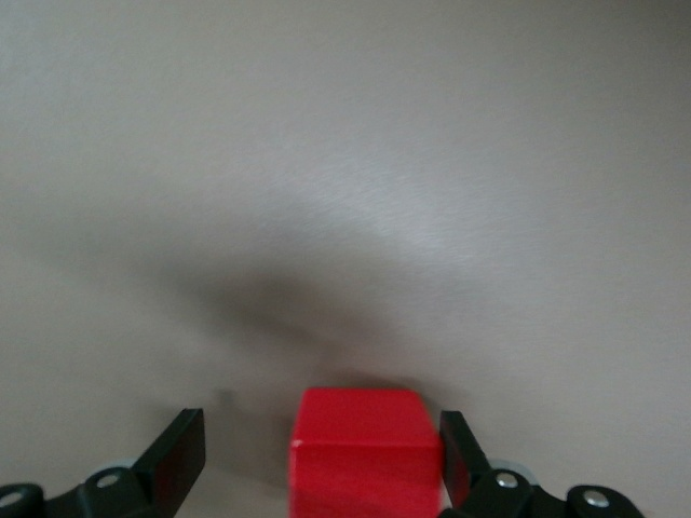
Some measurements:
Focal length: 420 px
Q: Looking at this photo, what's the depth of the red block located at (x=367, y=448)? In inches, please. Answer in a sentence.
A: That's 5.1 inches.
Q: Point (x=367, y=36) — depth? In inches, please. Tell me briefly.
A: Depth: 6.5 inches.
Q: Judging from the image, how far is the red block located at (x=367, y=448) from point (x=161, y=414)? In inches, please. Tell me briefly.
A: Roughly 3.7 inches in a straight line.
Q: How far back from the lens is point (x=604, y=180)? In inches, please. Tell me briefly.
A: About 6.8 inches from the camera.
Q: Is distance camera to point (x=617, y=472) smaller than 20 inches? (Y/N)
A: Y
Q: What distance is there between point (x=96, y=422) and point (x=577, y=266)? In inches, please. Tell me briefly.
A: Best guess: 8.2 inches.
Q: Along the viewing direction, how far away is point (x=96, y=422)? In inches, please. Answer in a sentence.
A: It's 6.7 inches away.
